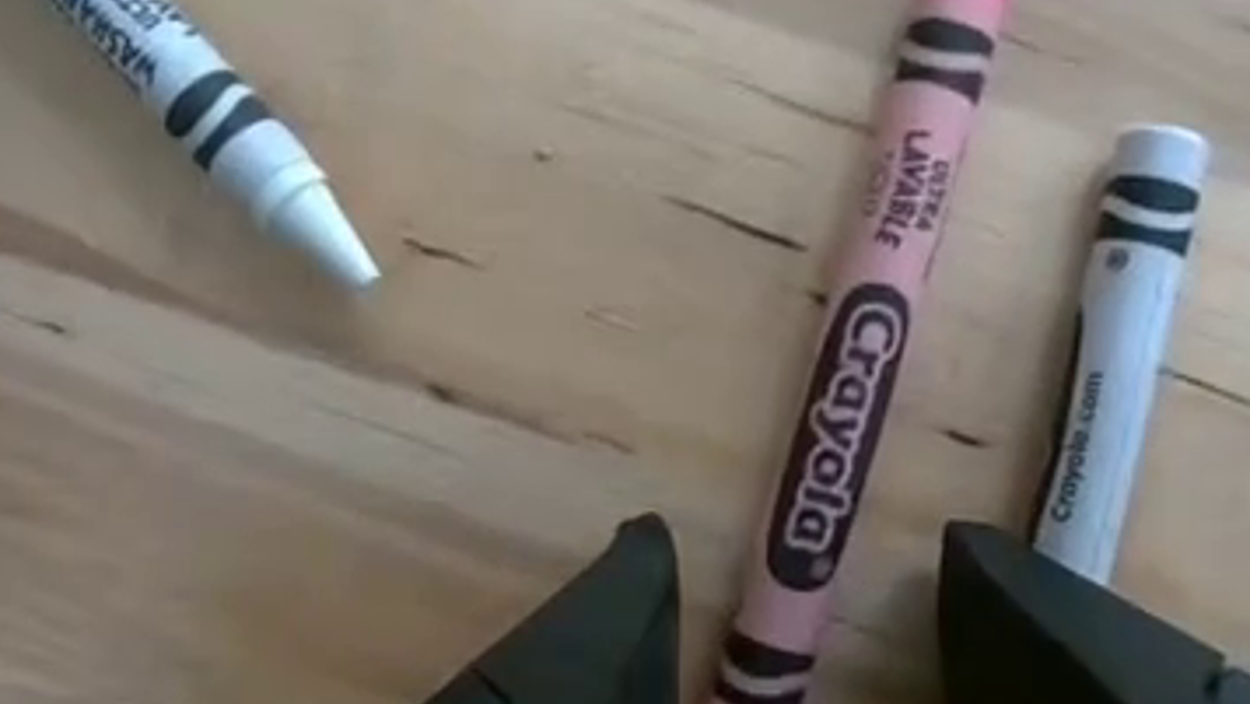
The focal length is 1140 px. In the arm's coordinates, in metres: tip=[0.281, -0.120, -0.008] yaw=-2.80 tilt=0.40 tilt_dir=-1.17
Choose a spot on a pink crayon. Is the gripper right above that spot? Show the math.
Pink crayon: pixel (926, 117)
Going straight down, the gripper lands at: (828, 563)
Gap right in the image ≈ 0.010 m
Gap up in the image ≈ 0.043 m
Image right, in the arm's axes = (cos(yaw), sin(yaw)) = (cos(-2.80), sin(-2.80)) = (-0.942, -0.335)
Image up, in the arm's axes = (-sin(yaw), cos(yaw)) = (0.335, -0.942)
Move = gap right · image right + gap up · image up = 0.010 · (-0.942, -0.335) + 0.043 · (0.335, -0.942) = (0.005, -0.044) m
Goal = tip + move = (0.281, -0.120) + (0.005, -0.044) = (0.286, -0.164) m
Length of the move = √(0.005² + (-0.044)²) = 0.044 m
Lined up (within 0.02 m)? 0.044 ≥ 0.02, so no
